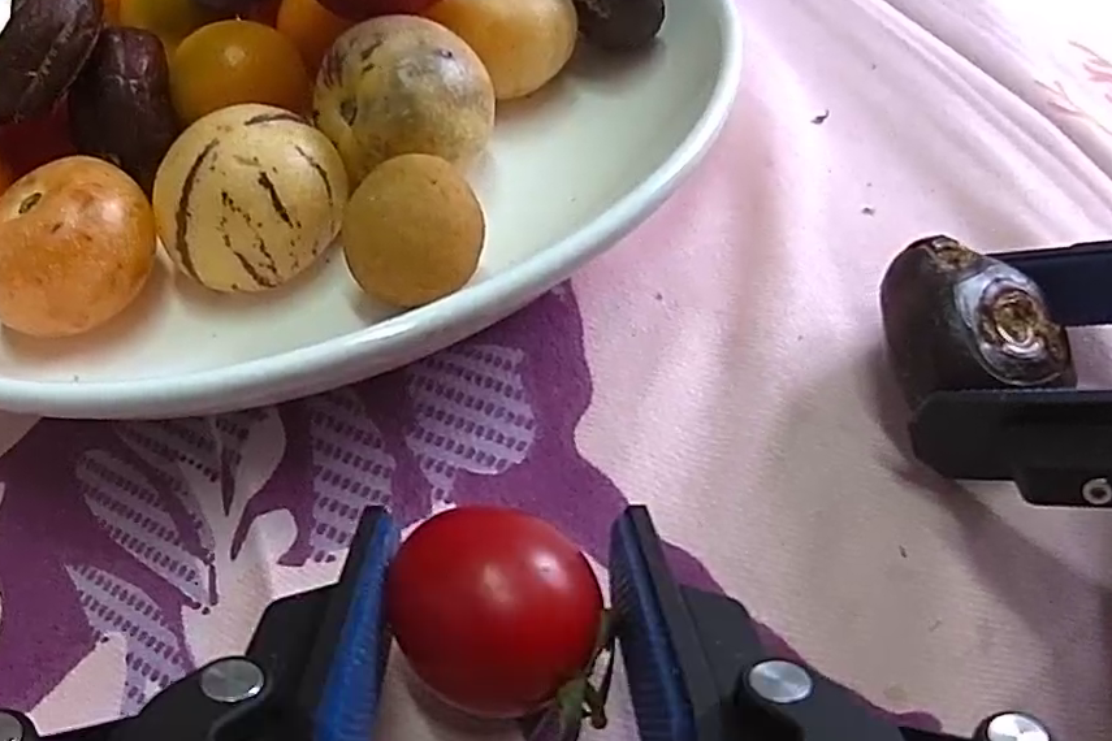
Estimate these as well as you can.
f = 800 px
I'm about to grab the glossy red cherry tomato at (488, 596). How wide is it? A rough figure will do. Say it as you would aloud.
twenty-nine millimetres
